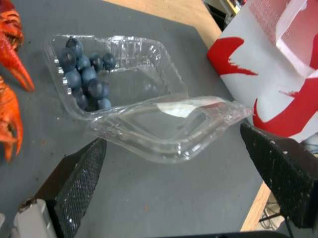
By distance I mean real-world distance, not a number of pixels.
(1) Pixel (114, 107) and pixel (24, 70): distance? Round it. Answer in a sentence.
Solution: The Euclidean distance from pixel (114, 107) to pixel (24, 70) measures 4 inches.
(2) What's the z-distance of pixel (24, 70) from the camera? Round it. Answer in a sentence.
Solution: The picture puts pixel (24, 70) at a depth of 6 inches.
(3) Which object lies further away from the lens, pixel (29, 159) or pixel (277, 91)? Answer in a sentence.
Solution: Looking at pixel (29, 159) and pixel (277, 91), the one further back is pixel (277, 91).
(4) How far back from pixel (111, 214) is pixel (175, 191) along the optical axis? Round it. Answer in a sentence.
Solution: The front-to-back separation from pixel (111, 214) back to pixel (175, 191) is 2 inches.
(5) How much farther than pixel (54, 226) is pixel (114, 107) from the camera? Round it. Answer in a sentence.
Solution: Seen from the camera, pixel (114, 107) lies further off than pixel (54, 226) by about 6 inches.
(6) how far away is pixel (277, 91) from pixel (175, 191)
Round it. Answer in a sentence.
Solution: A straight line from pixel (175, 191) to pixel (277, 91) would be 13 inches long.
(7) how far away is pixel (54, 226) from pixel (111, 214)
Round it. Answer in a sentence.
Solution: The distance from pixel (111, 214) to pixel (54, 226) is 4 inches.
